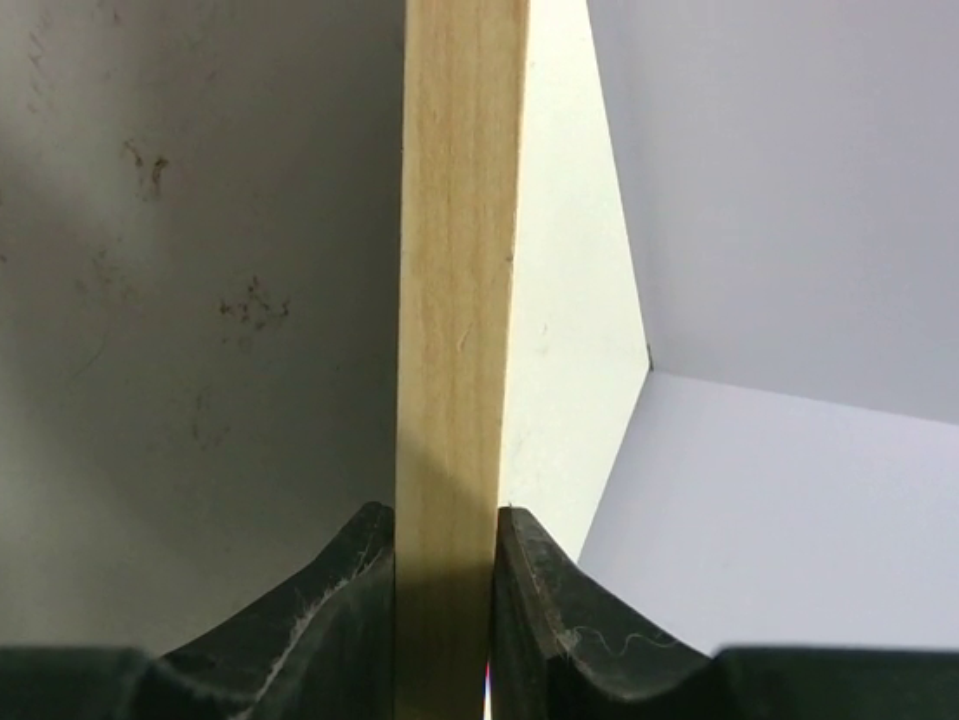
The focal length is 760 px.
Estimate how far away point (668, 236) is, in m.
0.709
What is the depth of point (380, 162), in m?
0.342
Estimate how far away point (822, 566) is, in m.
0.720
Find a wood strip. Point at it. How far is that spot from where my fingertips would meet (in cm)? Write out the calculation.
Where the fingertips would meet: pixel (440, 508), depth ≈ 14.9 cm
Wood strip: pixel (437, 304), depth ≈ 10.6 cm
Forward = object depth - fingertip depth = 10.6 - 14.9 = -4.3 cm
Right of the fingertips ≈ 0.1 cm
Down from the fingertips ≈ -3.4 cm
Distance = √(forward² + right² + down²) = √((-4.3)² + 0.1² + (-3.4)²) = 5.5 cm
